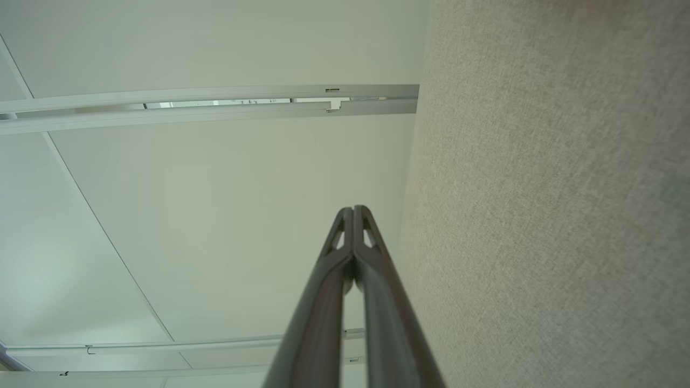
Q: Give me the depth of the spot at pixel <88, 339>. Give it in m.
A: ~1.131 m
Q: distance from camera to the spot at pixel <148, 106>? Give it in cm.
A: ~64.3 cm
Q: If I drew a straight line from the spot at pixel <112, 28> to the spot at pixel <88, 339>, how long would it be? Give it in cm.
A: ~132.8 cm
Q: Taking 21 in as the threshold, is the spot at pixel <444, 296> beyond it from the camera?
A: no
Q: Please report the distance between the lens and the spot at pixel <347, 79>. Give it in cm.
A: ~65.3 cm
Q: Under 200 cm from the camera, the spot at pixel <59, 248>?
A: yes
